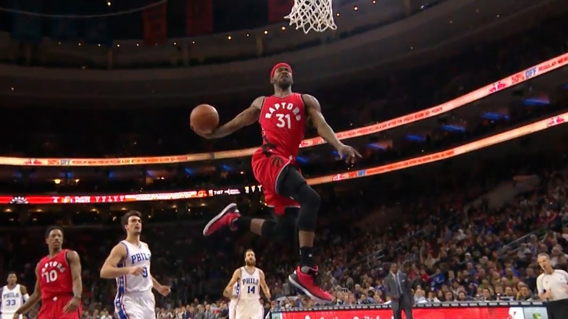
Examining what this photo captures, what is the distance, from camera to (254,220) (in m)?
5.32

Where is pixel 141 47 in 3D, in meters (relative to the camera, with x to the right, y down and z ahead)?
(-7.74, -6.12, 30.84)

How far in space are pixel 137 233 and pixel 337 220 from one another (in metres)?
21.9

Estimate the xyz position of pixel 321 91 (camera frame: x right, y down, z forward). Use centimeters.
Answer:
(201, -369, 3073)

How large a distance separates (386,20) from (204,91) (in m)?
10.5

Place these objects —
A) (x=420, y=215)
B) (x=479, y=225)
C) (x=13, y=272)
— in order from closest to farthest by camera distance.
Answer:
(x=479, y=225) < (x=420, y=215) < (x=13, y=272)

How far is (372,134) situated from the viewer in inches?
1032

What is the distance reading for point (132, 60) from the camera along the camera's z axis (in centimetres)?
3114

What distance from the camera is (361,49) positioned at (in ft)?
89.1

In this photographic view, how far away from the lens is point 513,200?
20641 mm

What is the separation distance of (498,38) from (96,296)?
70.8ft

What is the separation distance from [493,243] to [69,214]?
23597 mm

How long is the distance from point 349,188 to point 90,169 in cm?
1461

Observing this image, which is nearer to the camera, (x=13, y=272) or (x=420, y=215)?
(x=420, y=215)

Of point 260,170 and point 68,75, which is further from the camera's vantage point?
point 68,75

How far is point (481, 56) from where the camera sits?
2495 centimetres

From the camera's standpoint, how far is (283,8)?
26.7 m

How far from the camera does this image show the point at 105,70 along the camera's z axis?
2928cm

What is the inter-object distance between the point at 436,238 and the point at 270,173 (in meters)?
16.7

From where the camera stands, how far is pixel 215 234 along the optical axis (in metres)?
30.0

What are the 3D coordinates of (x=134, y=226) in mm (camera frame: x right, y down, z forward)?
(-1643, 732, 6215)

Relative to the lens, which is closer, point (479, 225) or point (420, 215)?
point (479, 225)

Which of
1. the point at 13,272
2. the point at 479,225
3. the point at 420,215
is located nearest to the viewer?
the point at 479,225
